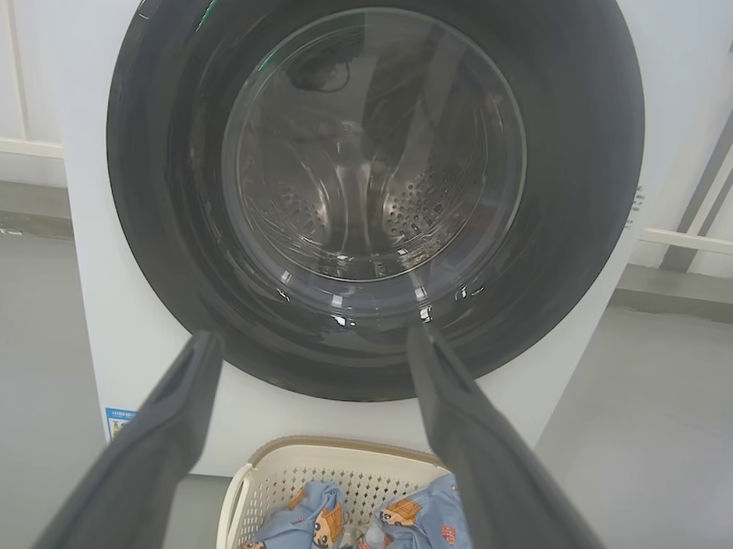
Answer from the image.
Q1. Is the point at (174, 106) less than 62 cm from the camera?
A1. Yes.

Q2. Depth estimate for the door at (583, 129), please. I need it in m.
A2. ~0.408 m.

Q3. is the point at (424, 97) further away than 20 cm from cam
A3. Yes.

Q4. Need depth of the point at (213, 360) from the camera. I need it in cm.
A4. ~9.2 cm.

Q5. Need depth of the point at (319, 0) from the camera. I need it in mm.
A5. ~363 mm.

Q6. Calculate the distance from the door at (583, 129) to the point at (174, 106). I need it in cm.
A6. ~36.5 cm.

